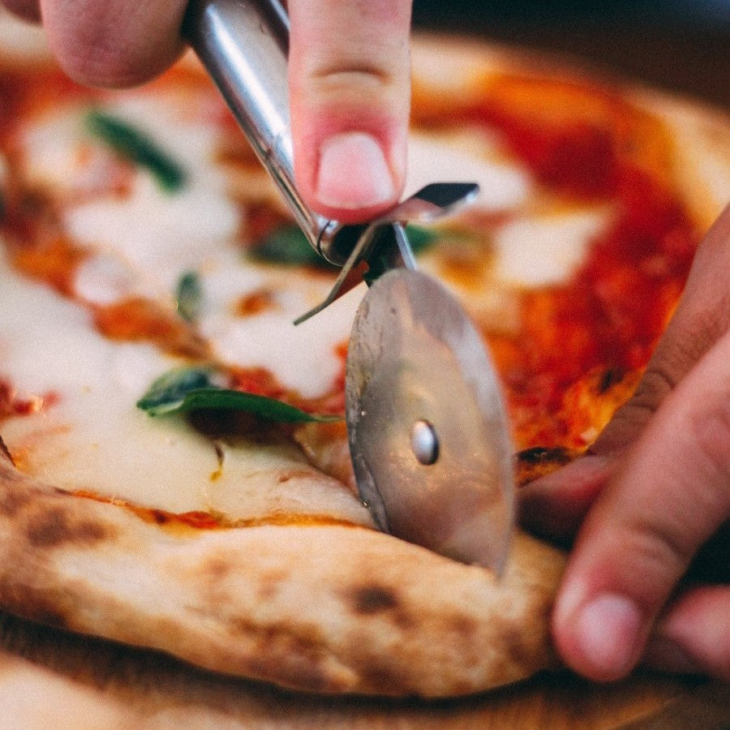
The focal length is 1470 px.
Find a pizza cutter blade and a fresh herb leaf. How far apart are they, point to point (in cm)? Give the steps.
Pizza cutter blade: pixel (430, 422), depth ≈ 26.9 cm
Fresh herb leaf: pixel (215, 398), depth ≈ 30.9 cm
Difference in the image plane ≈ 4.3 cm
Depth difference = 30.9 − 26.9 = 4.0 cm
Straight-line distance = √(difference in the image plane² + depth difference²) = √(4.3² + 4.0²) = 5.9 cm
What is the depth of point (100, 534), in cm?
27.9
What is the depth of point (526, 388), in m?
0.352
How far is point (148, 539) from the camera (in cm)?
28.1
